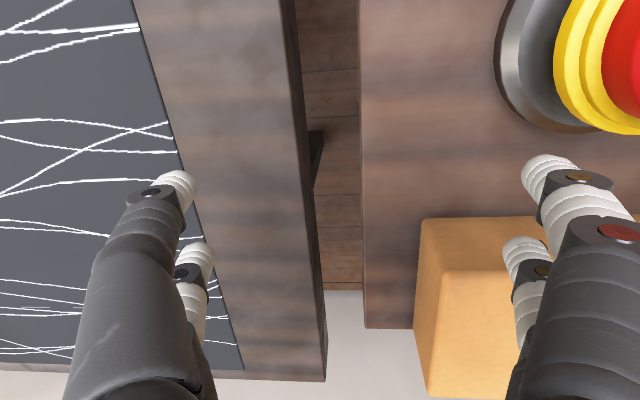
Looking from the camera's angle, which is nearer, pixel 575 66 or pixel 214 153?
pixel 575 66

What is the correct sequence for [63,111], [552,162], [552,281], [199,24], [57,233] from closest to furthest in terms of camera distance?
[552,281], [552,162], [199,24], [63,111], [57,233]

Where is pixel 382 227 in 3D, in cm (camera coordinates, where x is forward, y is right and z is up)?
(21.9, 4.5, -2.0)

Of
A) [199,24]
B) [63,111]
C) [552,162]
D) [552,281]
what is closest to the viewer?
[552,281]

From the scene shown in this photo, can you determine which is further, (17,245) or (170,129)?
(17,245)

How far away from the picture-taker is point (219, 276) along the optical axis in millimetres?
255

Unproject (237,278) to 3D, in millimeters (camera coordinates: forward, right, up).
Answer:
(255, -68, -65)

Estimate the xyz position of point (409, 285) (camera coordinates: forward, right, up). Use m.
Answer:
(0.242, 0.070, -0.067)

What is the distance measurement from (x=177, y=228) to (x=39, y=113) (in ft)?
0.58

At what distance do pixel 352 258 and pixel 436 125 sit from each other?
3.324 feet

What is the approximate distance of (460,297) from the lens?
0.543 feet

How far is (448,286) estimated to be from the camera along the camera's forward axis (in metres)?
0.16

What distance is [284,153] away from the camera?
200mm

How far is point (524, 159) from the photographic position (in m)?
0.19

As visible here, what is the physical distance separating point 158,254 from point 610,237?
0.345 ft

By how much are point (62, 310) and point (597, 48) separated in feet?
1.37

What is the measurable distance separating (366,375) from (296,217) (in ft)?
2.88

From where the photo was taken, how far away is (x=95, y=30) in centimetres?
17.2

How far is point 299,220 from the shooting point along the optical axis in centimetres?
22.3

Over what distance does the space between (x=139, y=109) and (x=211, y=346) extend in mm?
222

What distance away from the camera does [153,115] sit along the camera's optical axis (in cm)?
19.2

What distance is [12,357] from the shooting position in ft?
1.09

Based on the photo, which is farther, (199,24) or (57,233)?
(57,233)
